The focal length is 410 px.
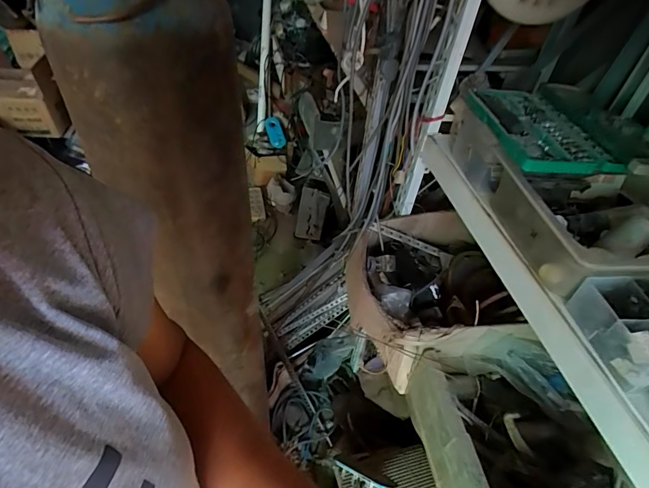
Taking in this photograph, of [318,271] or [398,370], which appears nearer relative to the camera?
[398,370]

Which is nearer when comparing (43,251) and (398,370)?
(43,251)

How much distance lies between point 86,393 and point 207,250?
0.448m

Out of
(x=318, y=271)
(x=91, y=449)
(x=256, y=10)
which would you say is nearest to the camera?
(x=91, y=449)

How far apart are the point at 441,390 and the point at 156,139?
60.1 cm

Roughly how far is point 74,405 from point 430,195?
3.523ft

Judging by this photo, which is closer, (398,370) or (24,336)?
(24,336)

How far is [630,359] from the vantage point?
1.471 ft

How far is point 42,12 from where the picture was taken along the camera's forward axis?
1.335 feet

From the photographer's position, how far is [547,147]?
614mm

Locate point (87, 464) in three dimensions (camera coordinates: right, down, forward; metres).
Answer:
(-0.109, 0.101, 0.189)

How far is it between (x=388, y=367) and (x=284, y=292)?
737mm

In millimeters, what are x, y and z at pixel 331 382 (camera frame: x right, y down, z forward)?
(26, 491, 1454)

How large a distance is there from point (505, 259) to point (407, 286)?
251 mm

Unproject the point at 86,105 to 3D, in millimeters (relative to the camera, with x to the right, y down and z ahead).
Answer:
(-261, -151, 451)

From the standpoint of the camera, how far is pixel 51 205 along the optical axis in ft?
0.642

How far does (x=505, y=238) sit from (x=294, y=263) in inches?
51.23

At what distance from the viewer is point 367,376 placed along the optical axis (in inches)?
51.94

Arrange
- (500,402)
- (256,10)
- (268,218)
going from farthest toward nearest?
1. (256,10)
2. (268,218)
3. (500,402)

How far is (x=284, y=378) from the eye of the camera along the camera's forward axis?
1397mm

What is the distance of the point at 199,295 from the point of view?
2.273 feet

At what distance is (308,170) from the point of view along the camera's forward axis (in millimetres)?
2087

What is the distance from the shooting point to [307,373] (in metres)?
1.450
